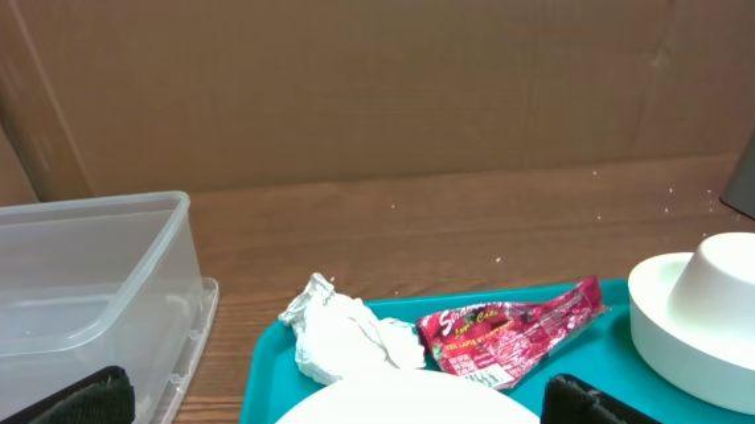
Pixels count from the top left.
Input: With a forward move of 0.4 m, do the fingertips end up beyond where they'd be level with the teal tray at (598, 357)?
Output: Yep
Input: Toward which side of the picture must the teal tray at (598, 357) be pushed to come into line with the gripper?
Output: Left
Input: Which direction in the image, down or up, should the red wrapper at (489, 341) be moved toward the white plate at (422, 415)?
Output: Down
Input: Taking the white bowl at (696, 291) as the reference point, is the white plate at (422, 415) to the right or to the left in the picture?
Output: Left
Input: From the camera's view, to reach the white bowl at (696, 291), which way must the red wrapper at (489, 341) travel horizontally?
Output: Right
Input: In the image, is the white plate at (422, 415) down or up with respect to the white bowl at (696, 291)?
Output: Down
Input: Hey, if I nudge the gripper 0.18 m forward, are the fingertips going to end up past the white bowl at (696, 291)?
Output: Yep
